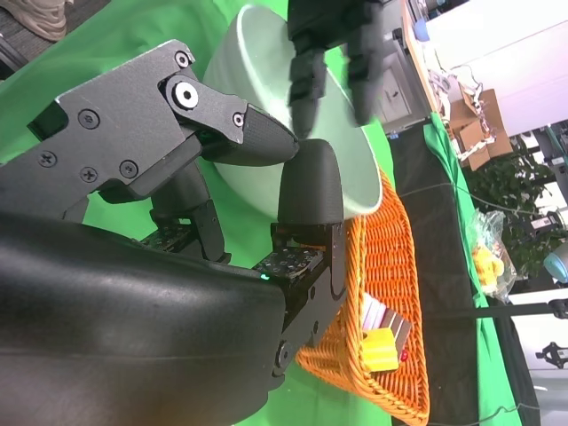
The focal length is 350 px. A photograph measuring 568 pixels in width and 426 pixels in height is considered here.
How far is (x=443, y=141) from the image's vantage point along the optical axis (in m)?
1.22

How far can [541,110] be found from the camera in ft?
7.57

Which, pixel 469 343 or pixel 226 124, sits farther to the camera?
pixel 469 343

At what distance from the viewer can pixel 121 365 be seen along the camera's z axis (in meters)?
0.05

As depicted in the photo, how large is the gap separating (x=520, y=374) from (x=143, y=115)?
1.26 m

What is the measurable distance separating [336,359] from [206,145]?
0.757ft

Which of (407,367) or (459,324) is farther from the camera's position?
(459,324)

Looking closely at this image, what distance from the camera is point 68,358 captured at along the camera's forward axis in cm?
4.4

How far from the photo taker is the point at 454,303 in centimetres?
84.8

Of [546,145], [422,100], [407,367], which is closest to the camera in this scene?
[407,367]

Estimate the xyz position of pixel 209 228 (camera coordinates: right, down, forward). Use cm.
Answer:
(-3.3, 0.7, 14.5)

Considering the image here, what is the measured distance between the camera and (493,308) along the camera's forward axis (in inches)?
30.24

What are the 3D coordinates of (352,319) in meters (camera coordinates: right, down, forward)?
(0.050, 0.083, 0.268)

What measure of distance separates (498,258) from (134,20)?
1.03 metres

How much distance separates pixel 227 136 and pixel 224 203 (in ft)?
0.70

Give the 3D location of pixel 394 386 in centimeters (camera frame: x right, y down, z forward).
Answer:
(11.6, 19.0, 37.3)

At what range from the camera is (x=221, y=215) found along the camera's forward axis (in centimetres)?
29.9

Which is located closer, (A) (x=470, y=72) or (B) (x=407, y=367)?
(B) (x=407, y=367)

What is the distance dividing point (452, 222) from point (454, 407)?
483mm

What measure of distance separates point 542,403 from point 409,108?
5.385ft

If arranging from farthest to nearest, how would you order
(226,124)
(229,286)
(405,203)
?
1. (405,203)
2. (226,124)
3. (229,286)

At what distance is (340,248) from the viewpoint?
0.12 m

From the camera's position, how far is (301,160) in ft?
0.41
